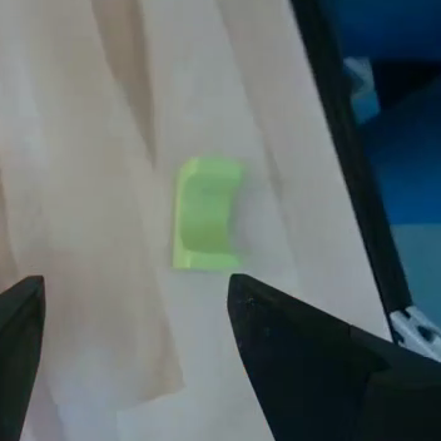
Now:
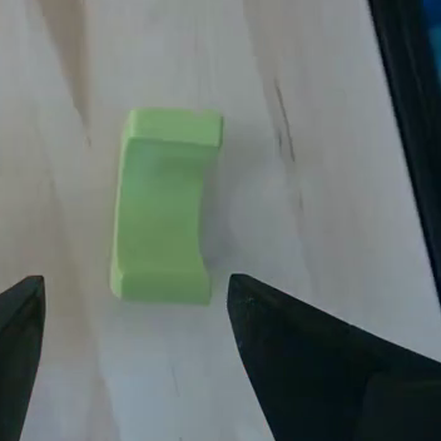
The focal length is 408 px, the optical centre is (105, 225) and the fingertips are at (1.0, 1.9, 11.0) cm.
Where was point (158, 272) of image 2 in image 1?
[209, 254]
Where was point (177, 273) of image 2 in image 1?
[220, 254]
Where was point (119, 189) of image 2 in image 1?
[178, 204]
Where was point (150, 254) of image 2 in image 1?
[203, 244]
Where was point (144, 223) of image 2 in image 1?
[196, 226]
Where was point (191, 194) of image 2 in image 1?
[223, 208]
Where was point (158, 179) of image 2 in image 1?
[206, 199]
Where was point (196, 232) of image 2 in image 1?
[228, 231]
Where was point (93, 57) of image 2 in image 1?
[159, 127]
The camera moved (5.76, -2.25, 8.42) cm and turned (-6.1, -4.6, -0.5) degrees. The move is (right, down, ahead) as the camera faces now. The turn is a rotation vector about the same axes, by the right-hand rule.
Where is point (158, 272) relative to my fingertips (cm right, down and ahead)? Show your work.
Same point in image 1: (209, 254)
Lens distortion: small
Without the rotation = (209, 254) rotated by (6.1, 4.6, 0.5) degrees = (244, 212)
Parallax in x = 244 - 158 = 86 px
Pixels from centre = 244 - 105 = 139 px
Depth = (focal length * move right - pixels from centre * move ahead) / parallax = (408 * 5.76 - 139 * 8.42) / 86 = (2350.08 - 1170.38) / 86 = 1179.7 / 86 = 13.7 cm
Right of the camera = (x - centre x) * depth / focal length = (158 - 105) * 13.7 / 408 = 1.8 cm
Down from the camera = (y - centre y) * depth / focal length = (272 - 225) * 13.7 / 408 = 1.6 cm
Offset = (right, down, depth) - fingertips = (1.8, 1.6, 13.7) - (1.0, 1.9, 11.0) = (0.8, -0.3, 2.7) cm
If I closed now, would that point be between the fingertips? no
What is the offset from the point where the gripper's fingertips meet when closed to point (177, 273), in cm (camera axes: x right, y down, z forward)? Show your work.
Same point in image 1: (220, 254)
Lens distortion: small
Without the rotation = (220, 254) rotated by (6.1, 4.6, 0.5) degrees = (256, 212)
Parallax in x = 256 - 177 = 79 px
Pixels from centre = 256 - 105 = 151 px
Depth = (focal length * move right - pixels from centre * move ahead) / parallax = (408 * 5.76 - 151 * 8.42) / 79 = (2350.08 - 1271.42) / 79 = 1078.66 / 79 = 13.7 cm
Right of the camera = (x - centre x) * depth / focal length = (177 - 105) * 13.7 / 408 = 2.4 cm
Down from the camera = (y - centre y) * depth / focal length = (273 - 225) * 13.7 / 408 = 1.6 cm
Offset = (right, down, depth) - fingertips = (2.4, 1.6, 13.7) - (1.0, 1.9, 11.0) = (1.4, -0.3, 2.7) cm
If I closed now, would that point be between the fingertips? no
